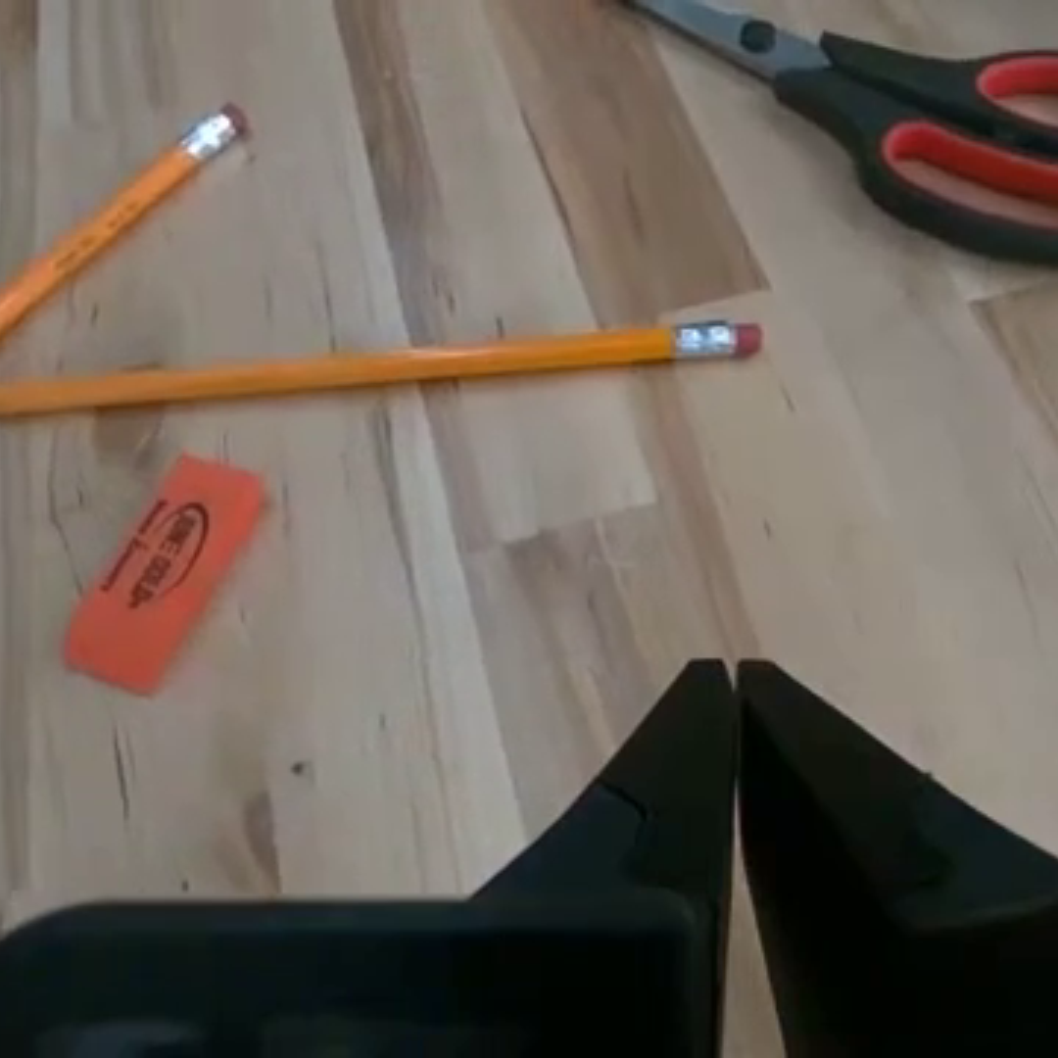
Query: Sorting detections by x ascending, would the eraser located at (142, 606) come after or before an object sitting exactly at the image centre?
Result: Before.
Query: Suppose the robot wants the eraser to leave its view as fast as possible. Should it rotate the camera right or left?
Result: Right.
